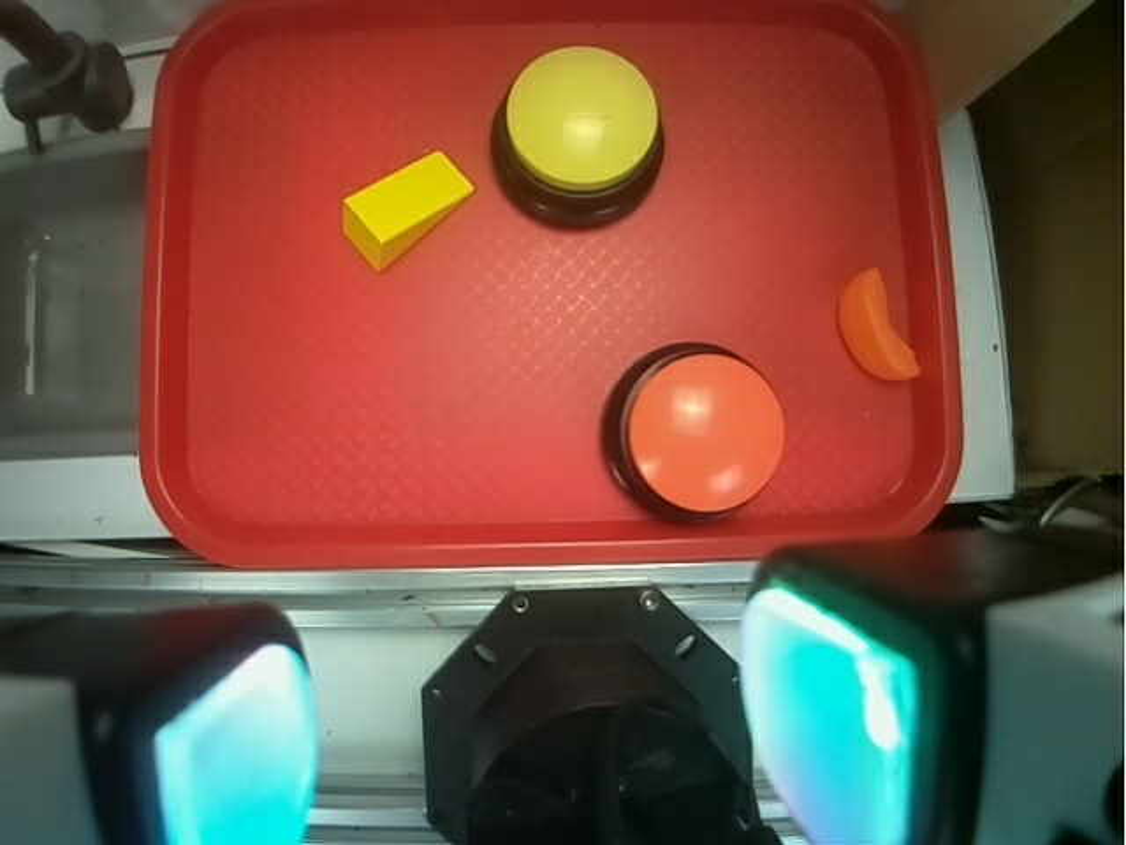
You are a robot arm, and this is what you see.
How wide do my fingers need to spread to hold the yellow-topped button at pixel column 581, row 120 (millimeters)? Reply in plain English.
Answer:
The yellow-topped button at pixel column 581, row 120 is approximately 71 mm in width.
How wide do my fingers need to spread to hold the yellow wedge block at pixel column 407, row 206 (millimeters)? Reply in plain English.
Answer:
The yellow wedge block at pixel column 407, row 206 is approximately 33 mm in width.
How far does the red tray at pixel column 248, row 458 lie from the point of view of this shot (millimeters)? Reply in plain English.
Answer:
Seen from the camera, the red tray at pixel column 248, row 458 lies at a depth of 278 mm.
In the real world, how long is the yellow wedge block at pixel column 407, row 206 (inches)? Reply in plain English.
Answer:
The estimate for the length of the yellow wedge block at pixel column 407, row 206 is 2.5 in.
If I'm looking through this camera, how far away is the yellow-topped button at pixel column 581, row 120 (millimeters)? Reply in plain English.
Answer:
The yellow-topped button at pixel column 581, row 120 lies at roughly 260 mm from the camera.
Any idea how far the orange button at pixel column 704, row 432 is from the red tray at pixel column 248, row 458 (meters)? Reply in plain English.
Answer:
The vector from the orange button at pixel column 704, row 432 to the red tray at pixel column 248, row 458 has a length of 0.214 m.
